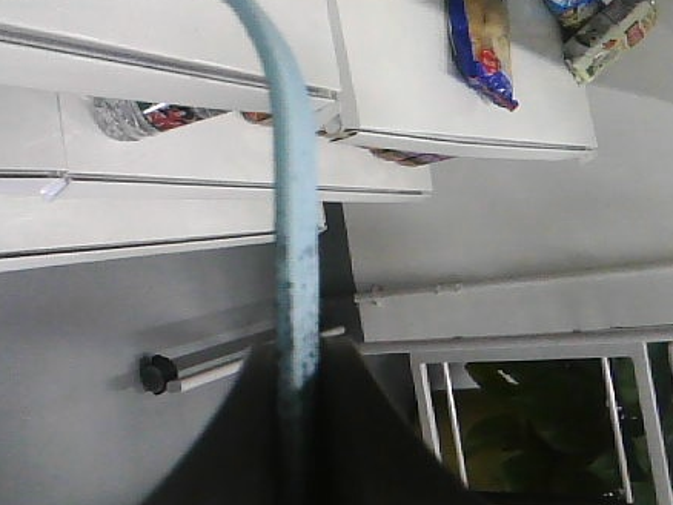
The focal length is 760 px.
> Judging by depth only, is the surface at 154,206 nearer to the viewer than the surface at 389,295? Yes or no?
yes
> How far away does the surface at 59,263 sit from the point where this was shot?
Around 100.4cm.
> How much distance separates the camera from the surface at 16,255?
I'd say 93.4cm.
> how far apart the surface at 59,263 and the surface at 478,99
~58.7cm
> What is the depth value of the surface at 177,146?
85.1cm from the camera.
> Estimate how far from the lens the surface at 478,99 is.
About 80.7cm from the camera.
